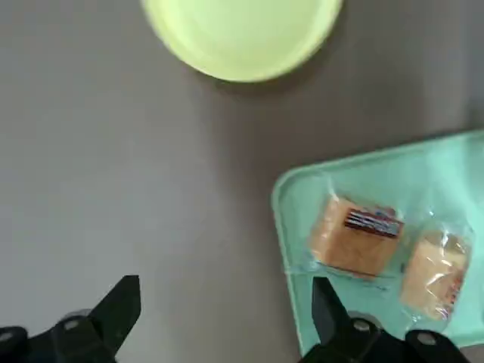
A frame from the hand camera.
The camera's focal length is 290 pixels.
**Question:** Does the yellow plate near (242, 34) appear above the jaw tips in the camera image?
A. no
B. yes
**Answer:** B. yes

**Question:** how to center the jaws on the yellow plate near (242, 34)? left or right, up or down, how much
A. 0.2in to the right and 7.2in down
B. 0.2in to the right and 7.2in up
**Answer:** B. 0.2in to the right and 7.2in up

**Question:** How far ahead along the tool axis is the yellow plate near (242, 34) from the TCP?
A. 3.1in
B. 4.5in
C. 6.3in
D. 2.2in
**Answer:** C. 6.3in

